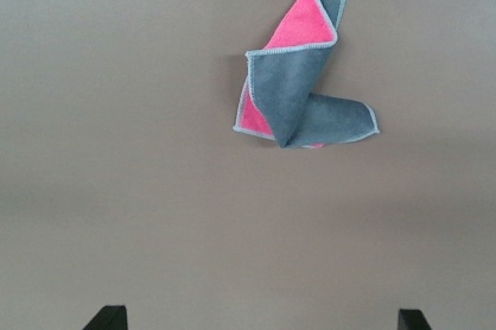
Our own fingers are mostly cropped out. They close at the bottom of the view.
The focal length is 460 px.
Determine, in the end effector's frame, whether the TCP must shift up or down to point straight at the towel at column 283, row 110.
up
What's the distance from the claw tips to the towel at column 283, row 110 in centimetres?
roughly 36 cm
